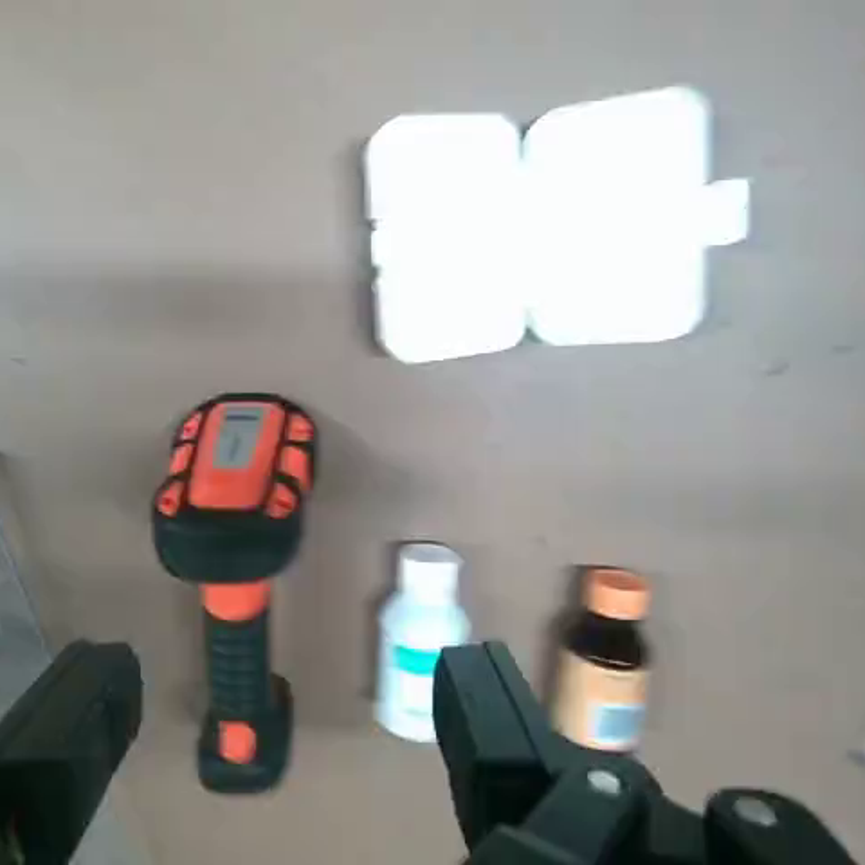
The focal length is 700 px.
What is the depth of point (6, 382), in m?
0.37
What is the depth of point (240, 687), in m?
0.33
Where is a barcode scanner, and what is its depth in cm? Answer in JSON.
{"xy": [229, 557], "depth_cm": 28.8}
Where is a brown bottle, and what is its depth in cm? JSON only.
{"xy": [602, 660], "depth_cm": 35.6}
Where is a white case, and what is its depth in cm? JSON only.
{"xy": [537, 227], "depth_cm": 32.4}
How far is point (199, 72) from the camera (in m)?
0.33
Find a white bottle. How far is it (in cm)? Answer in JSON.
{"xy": [422, 640], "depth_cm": 35.3}
